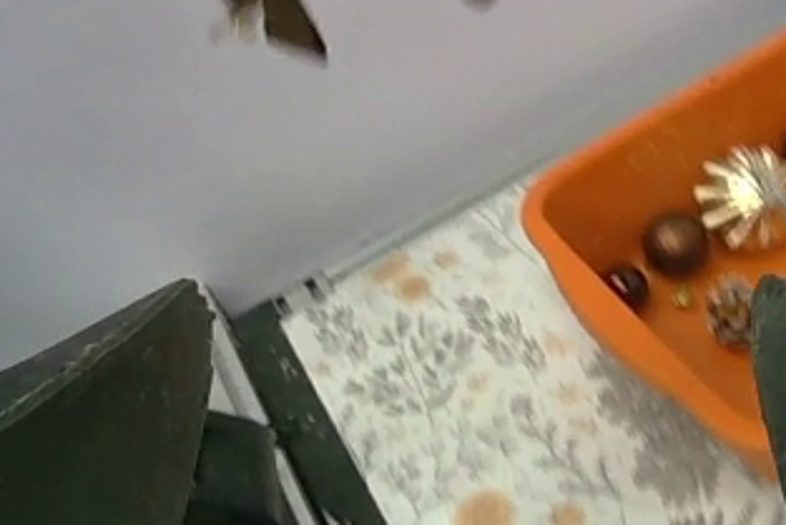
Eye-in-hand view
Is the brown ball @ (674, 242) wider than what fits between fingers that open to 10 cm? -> No
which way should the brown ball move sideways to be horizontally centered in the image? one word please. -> Left
